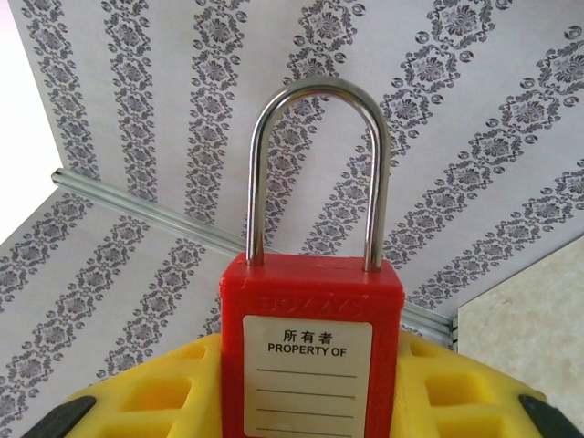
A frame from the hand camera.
camera to the red padlock at pixel (310, 347) distance pls
0.074 m
So how far away from us is point (99, 188) in this picture?
0.801 m
In this picture, how far from the camera is the steel shackle at pixel (318, 84)?
0.082 m
What's the range from the camera to point (398, 349)?
0.077 m
For the log: distance between point (63, 58) and point (128, 282)?
0.417 m
What's the distance from my viewpoint to point (426, 377)?
0.068 m
